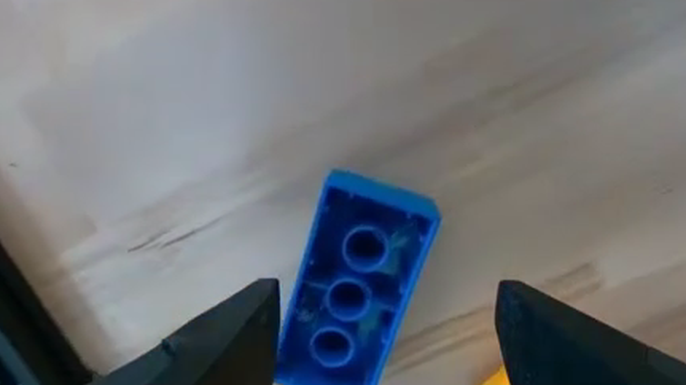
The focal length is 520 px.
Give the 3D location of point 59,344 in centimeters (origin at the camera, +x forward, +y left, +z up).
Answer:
(17.6, 9.8, -5.3)

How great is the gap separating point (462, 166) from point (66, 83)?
0.123 meters

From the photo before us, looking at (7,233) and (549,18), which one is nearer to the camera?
(549,18)

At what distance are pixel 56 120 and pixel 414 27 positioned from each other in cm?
11.3

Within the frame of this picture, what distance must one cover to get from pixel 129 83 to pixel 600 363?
145mm

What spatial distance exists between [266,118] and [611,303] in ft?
0.400

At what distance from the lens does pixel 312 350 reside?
150mm

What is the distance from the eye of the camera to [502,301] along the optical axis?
4.12 inches

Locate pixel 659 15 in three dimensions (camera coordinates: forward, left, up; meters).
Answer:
(0.139, -0.085, 0.048)

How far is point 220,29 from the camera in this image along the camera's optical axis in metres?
0.152

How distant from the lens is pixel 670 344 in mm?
160

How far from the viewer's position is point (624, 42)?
142mm

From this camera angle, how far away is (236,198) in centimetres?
16.3

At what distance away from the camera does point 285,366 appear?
15.4 centimetres

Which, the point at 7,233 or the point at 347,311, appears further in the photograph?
the point at 7,233

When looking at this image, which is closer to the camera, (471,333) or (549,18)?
(549,18)

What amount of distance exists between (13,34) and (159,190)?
0.062 m

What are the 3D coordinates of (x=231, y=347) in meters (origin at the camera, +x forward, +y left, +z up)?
(0.074, 0.016, -0.023)

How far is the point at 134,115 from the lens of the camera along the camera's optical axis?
0.160 metres

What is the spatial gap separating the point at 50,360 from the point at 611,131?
0.193 m

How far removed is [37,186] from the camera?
0.168 metres
